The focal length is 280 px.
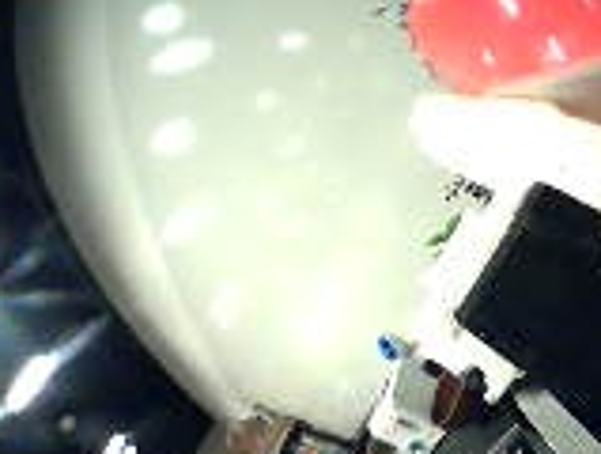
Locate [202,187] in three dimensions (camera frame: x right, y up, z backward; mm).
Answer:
(-341, 143, -1016)

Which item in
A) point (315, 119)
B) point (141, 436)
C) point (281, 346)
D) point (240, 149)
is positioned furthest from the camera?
point (141, 436)

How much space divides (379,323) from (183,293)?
1.207 meters

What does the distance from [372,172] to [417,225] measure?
169mm

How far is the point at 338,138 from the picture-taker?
66.0 cm

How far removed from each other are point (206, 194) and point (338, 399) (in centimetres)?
131.7

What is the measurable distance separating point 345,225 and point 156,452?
20.118 feet

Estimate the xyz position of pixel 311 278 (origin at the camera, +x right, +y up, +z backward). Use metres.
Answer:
(0.035, -0.172, -0.978)

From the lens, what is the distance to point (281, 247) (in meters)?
0.974

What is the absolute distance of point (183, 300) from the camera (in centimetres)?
171.4

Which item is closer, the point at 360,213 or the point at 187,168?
the point at 360,213

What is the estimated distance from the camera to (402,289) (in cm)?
79.5

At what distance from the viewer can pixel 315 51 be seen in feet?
1.888

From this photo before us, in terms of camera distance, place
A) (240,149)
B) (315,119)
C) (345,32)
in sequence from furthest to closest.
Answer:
(240,149)
(315,119)
(345,32)

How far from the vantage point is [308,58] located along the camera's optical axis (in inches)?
23.38

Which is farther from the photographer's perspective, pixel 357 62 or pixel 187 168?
pixel 187 168

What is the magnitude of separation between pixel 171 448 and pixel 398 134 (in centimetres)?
664.8

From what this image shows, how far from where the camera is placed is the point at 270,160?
0.801 metres

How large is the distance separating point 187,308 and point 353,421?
132.9 cm

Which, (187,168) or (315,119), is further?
(187,168)

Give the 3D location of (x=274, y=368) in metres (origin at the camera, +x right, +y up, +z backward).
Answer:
(-0.192, -0.838, -1.613)

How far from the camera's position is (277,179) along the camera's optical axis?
0.823m

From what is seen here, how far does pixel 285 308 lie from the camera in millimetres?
1163
